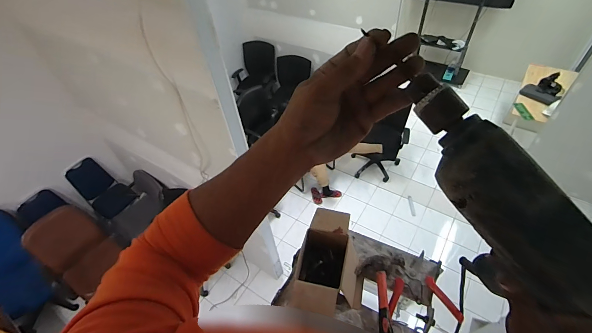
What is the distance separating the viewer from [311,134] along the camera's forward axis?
29.2 centimetres

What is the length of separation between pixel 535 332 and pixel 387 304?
34.8 centimetres

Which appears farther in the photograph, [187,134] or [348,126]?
[187,134]

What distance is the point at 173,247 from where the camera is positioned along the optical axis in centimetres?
34.6

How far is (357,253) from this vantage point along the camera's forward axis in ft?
2.212

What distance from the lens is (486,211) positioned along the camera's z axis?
0.226 metres

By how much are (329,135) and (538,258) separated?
7.37 inches

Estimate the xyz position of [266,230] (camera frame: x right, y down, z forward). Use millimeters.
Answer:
(-255, 566, 2641)

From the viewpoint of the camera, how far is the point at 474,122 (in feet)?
0.738

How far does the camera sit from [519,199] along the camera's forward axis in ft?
0.674

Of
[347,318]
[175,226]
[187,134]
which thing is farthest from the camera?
[187,134]

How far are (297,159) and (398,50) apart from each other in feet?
0.452

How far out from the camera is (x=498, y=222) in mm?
223

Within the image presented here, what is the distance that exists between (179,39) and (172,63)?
159mm

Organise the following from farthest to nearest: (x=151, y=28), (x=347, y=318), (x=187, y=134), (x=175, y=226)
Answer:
(x=187, y=134) → (x=151, y=28) → (x=347, y=318) → (x=175, y=226)

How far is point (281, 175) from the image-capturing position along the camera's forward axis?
32.2 cm

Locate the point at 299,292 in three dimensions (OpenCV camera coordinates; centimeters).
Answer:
(0.6, 22.9, 54.8)

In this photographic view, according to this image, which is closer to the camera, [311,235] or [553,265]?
[553,265]

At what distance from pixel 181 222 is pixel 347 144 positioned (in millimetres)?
204

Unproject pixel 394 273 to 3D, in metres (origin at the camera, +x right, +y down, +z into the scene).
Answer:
(0.210, 0.227, 0.638)

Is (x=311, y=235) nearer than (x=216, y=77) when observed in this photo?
Yes

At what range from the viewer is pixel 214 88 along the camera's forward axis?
55.06 inches

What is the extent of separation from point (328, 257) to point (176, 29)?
1.107 meters
